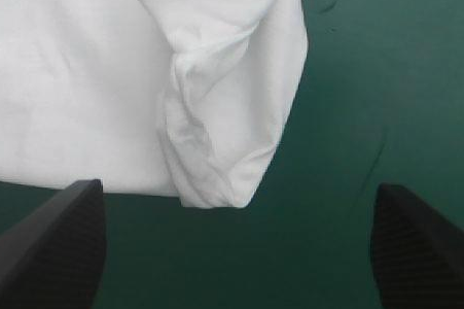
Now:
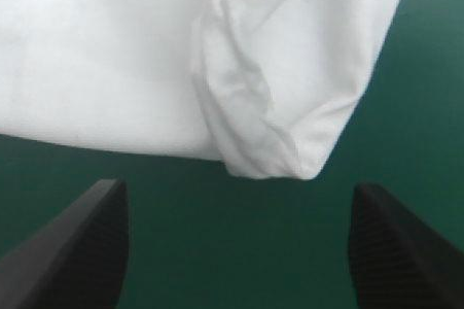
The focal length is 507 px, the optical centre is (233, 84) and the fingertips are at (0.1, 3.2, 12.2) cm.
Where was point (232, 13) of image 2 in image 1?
[184, 89]
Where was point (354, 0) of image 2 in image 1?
[268, 80]
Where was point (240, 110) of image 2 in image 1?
[190, 153]
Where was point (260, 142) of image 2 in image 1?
[205, 177]
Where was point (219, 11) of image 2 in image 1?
[176, 87]
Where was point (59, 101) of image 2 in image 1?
[54, 155]
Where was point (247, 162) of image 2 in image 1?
[195, 193]
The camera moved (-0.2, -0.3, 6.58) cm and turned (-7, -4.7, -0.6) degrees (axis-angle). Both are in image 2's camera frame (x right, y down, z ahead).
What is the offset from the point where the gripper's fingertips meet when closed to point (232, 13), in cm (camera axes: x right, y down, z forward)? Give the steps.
In image 1: (184, 89)
Lens distortion: small, but the point shifts too little to triangulate reliably
Depth ≈ 14.6 cm
Right of the camera = (x - centre x) × depth / focal length = (232 - 233) × 14.6 / 507 = 0.0 cm
Down from the camera = (y - centre y) × depth / focal length = (13 - 84) × 14.6 / 507 = -2.0 cm
Offset = (right, down, depth) - fingertips = (0.0, -2.0, 14.6) - (0.1, 3.2, 12.2) = (-0.1, -5.2, 2.4) cm
Is that point where the fingertips would close? no
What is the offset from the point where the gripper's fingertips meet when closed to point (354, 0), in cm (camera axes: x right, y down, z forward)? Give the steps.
In image 1: (268, 80)
Lens distortion: small
Corrected for the turn = (268, 80) rotated by (7, 4.7, 0.6) degrees = (311, 18)
Shift in x = 311 - 354 = -43 px
Pixels from centre = 311 - 233 = 78 px
Depth = (focal length × move right - pixels from centre × move ahead) / shift = (507 × (-0.2) - 78 × 6.58) / (-43) = (-101.4 - 513.24) / (-43) = -614.64 / (-43) = 14.3 cm
Right of the camera = (x - centre x) × depth / focal length = (354 - 233) × 14.3 / 507 = 3.4 cm
Down from the camera = (y - centre y) × depth / focal length = (0 - 84) × 14.3 / 507 = -2.4 cm
Offset = (right, down, depth) - fingertips = (3.4, -2.4, 14.3) - (0.1, 3.2, 12.2) = (3.3, -5.6, 2.1) cm
Is that point where the fingertips would close? no
